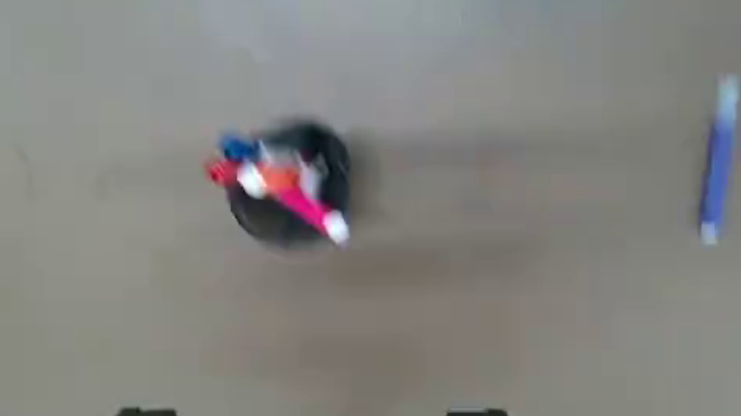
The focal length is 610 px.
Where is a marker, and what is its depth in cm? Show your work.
Position in the image: (716, 157)
Opposite edges: (708, 244), (731, 76)
Size in the image = √((731 − 708)² + (244 − 76)²) = 170 px
Actual size ≈ 14.7 cm
Depth = focal length × actual size ÷ size in the image = 610 × 14.7 ÷ 170 = 52.7 cm
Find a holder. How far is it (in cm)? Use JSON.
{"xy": [291, 182], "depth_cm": 43.6}
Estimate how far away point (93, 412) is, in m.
0.616
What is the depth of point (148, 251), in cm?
56.3
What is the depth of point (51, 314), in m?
0.587
